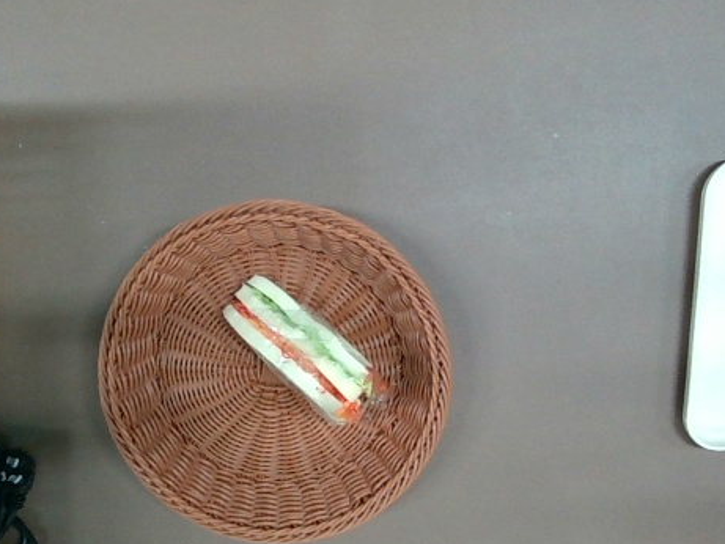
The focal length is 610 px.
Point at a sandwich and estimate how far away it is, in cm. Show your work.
Pixel: (309, 348)
Edges: (281, 372), (324, 326)
Size in the image = √((324 - 281)² + (372 - 326)²) = 63 px
Physical size ≈ 4.7 cm
Depth = focal length × physical size / size in the image = 610 × 4.7 / 63 = 45.5 cm
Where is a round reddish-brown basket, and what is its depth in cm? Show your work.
Pixel: (189, 419)
Edges: (108, 428), (439, 317)
Size in the image = √((439 - 108)² + (428 - 317)²) = 349 px
Physical size ≈ 29.2 cm
Depth = focal length × physical size / size in the image = 610 × 29.2 / 349 = 51.0 cm
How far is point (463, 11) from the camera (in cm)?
50.5
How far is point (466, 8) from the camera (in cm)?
50.4
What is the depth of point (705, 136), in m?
0.523
